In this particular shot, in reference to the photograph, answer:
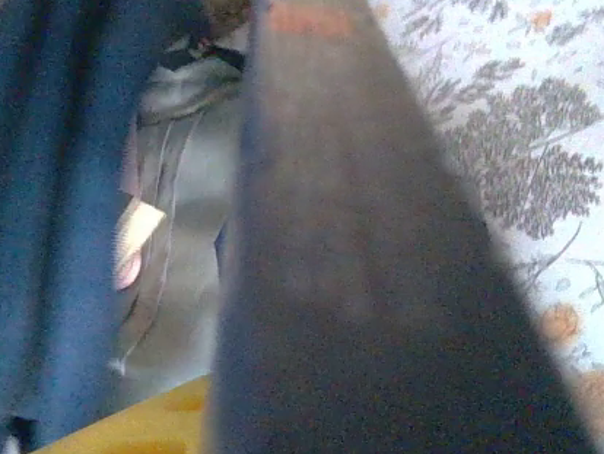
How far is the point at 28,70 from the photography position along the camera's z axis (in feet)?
0.884

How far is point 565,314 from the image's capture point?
296 mm

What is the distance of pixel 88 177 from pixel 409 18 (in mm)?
307

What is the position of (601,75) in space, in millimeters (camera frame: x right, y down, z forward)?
(174, -89, 339)

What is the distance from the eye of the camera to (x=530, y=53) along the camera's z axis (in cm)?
37.4

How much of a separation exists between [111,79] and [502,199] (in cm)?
22.9

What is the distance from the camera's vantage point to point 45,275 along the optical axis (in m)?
0.262

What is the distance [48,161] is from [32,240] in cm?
3.7

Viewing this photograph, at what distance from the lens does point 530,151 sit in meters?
0.344

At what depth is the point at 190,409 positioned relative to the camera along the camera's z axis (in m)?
0.078

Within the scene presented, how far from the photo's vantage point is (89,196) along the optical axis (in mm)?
260

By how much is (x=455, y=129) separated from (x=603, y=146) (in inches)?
3.55

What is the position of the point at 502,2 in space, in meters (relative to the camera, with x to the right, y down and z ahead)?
(0.143, -0.161, 0.406)

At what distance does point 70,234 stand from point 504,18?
1.057ft

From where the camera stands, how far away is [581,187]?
317mm

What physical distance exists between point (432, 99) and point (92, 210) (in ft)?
0.827

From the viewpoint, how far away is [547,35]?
37.2 centimetres

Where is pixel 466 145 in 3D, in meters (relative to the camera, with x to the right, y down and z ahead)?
(0.105, -0.053, 0.371)
